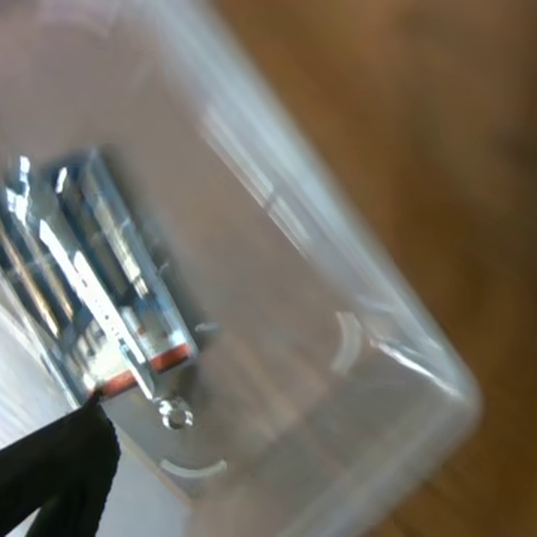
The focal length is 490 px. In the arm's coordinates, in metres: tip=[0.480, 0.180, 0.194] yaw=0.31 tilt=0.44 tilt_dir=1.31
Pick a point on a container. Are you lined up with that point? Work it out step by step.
Container: pixel (324, 387)
Spot straight below the gripper: (259, 303)
Offset right in the image ≈ 0.042 m
Offset up in the image ≈ -0.055 m
Image right, in the arm's axes = (cos(yaw), sin(yaw)) = (cos(0.31), sin(0.31)) = (0.952, 0.305)
Image up, in the arm's axes = (-sin(yaw), cos(yaw)) = (-0.305, 0.952)
Move = offset right × image right + offset up × image up = 0.042 × (0.952, 0.305) + (-0.055) × (-0.305, 0.952) = (0.057, -0.040) m
Goal = tip + move = (0.480, 0.180) + (0.057, -0.040) = (0.537, 0.140) m
Length of the move = √(0.057² + (-0.040)²) = 0.070 m
Lined up (within 0.02 m)? 0.070 ≥ 0.02, so no
